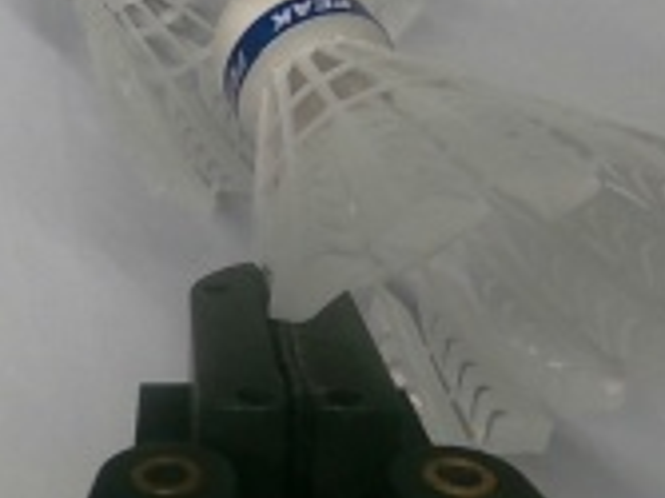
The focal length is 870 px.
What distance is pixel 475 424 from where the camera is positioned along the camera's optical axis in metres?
0.128

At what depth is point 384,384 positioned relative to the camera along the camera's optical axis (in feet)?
0.281

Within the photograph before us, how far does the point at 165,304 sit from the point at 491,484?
9.5 cm

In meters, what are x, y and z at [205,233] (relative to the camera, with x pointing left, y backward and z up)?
(0.024, -0.164, 0.003)

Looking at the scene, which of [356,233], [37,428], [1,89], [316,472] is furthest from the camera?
[1,89]

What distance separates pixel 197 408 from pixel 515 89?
0.114 metres

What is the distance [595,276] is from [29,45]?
124 mm

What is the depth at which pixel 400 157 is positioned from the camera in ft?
0.334

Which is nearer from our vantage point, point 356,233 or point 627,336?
point 356,233

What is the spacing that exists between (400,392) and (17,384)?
9.4 centimetres

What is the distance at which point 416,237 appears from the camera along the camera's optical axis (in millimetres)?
100

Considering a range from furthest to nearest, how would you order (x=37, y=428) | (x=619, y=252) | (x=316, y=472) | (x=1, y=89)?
(x=1, y=89)
(x=37, y=428)
(x=619, y=252)
(x=316, y=472)

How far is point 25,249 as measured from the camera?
6.44 inches

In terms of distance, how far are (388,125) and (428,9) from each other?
0.086 metres

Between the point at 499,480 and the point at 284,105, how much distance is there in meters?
0.053

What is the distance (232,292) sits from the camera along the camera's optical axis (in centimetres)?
10.9

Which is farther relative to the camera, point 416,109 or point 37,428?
point 37,428

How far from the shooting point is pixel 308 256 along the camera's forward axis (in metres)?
0.100

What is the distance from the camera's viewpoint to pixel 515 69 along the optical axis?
17.6cm

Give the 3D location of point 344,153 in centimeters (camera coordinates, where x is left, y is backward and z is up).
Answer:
(-0.1, -10.1, 1.1)

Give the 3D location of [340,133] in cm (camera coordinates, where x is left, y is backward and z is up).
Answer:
(-0.1, -10.1, 1.3)

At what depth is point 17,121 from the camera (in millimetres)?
175

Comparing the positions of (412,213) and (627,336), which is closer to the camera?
(412,213)
